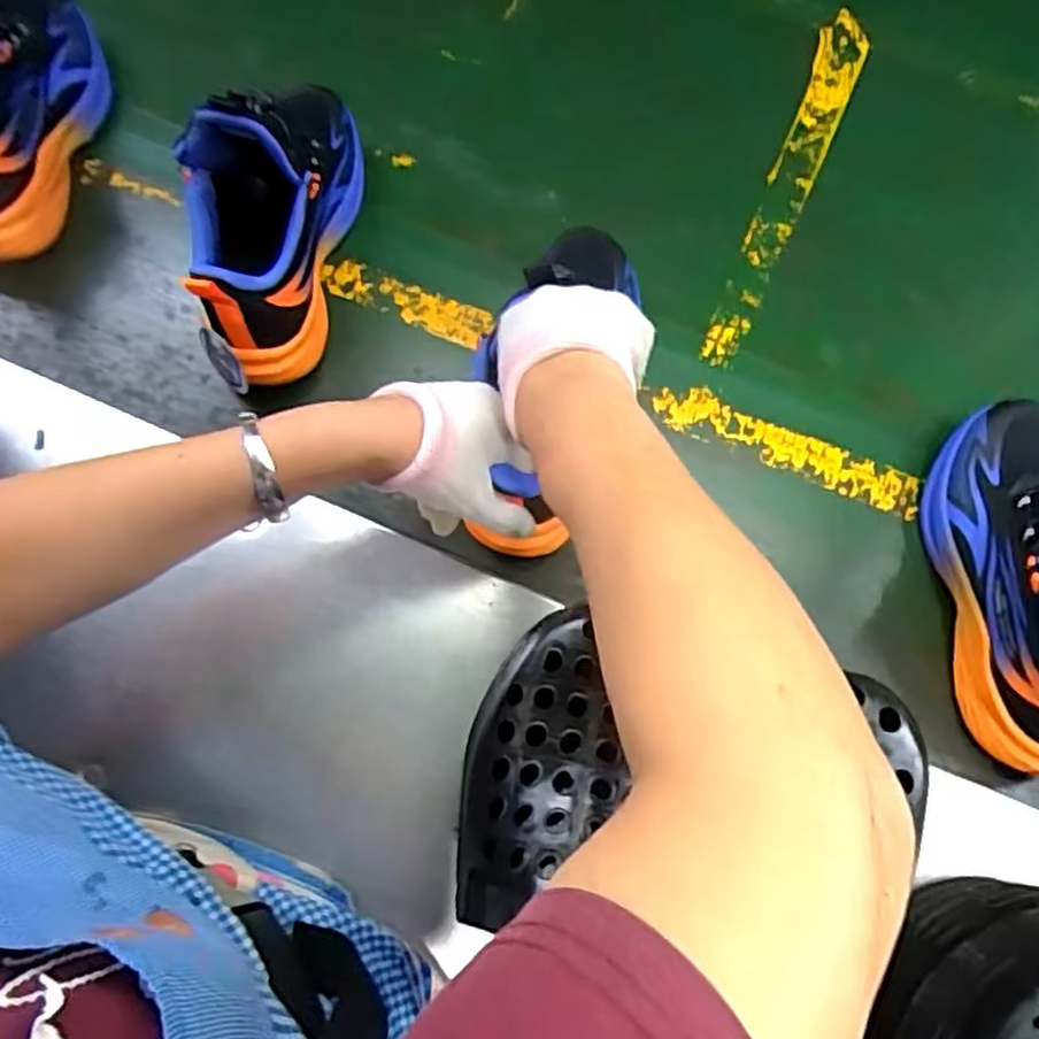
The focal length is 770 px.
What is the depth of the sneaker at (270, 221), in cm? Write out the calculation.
Edges: (266, 94), (283, 386)
Physical size parallel to the image plane ≈ 19.9 cm
Apparent size = √((283 - 266)² + (386 - 94)²) = 292 px
Depth = focal length · physical size / apparent size = 770 · 19.9 / 292 = 52.5 cm
